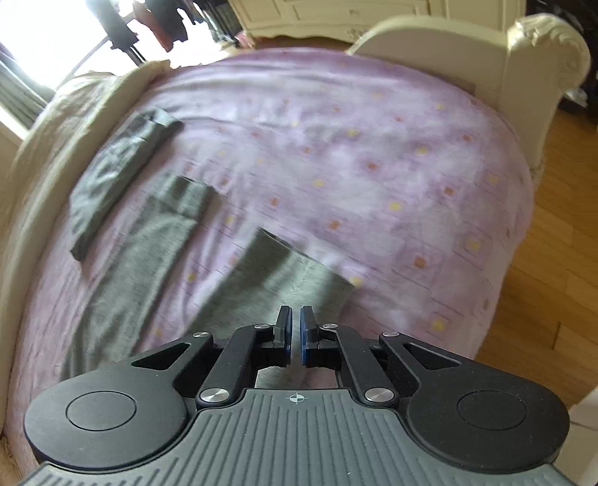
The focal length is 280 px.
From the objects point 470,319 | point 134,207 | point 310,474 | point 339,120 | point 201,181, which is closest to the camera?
point 310,474

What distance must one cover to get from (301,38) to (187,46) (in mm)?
1319

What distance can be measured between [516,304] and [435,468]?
932 millimetres

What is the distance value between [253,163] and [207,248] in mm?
125

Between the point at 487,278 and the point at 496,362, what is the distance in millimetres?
665

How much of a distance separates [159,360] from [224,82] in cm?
56.5

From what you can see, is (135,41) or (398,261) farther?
(135,41)

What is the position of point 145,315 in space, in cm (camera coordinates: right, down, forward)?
(-19.3, 8.5, 31.4)

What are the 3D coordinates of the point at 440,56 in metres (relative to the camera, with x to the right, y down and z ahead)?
(0.202, -0.271, 0.281)

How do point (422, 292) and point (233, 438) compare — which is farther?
point (422, 292)

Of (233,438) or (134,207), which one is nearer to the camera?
(233,438)

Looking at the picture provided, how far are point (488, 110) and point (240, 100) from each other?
0.40 meters

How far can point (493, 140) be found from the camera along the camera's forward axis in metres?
0.25

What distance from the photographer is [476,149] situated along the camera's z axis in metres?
0.25

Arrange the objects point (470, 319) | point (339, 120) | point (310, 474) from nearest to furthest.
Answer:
1. point (310, 474)
2. point (470, 319)
3. point (339, 120)

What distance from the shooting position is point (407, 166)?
27.1 cm

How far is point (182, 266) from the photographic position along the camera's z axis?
32.6cm

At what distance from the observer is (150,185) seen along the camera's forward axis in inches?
16.64

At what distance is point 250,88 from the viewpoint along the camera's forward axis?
43.8 centimetres

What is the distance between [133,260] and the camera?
1.193ft

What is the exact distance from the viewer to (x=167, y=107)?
539 millimetres

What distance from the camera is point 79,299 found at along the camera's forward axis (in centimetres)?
39.9

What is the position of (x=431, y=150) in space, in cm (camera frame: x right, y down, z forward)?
(14.9, -10.9, 26.8)
